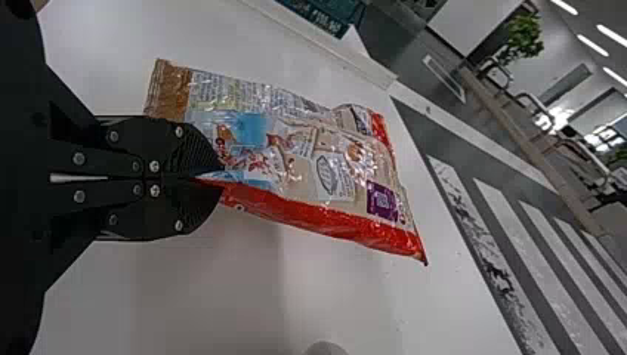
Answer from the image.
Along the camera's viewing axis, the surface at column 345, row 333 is 1 ft out.
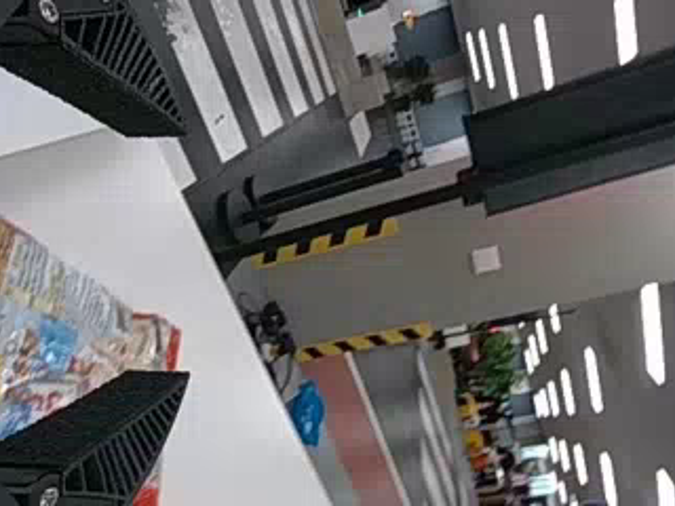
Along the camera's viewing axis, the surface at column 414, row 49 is 46 ft out.
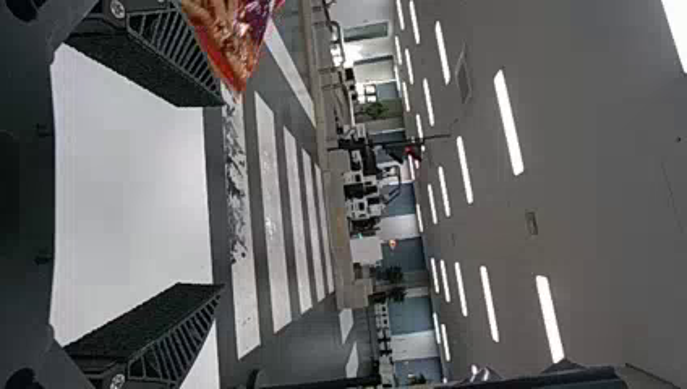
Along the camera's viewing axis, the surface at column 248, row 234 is 9 ft out.
